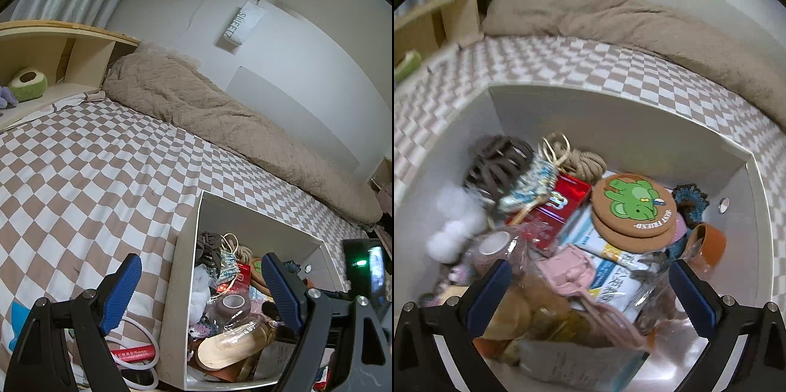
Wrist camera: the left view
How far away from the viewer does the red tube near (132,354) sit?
14.6 centimetres.
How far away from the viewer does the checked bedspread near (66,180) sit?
29.6 centimetres.
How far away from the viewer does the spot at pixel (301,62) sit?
74.5 centimetres.
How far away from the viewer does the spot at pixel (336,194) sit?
81.9 centimetres.
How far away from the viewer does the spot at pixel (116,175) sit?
37.8 centimetres.
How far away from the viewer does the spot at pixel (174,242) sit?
32.6 centimetres.
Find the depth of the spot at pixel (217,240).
26.6 centimetres.
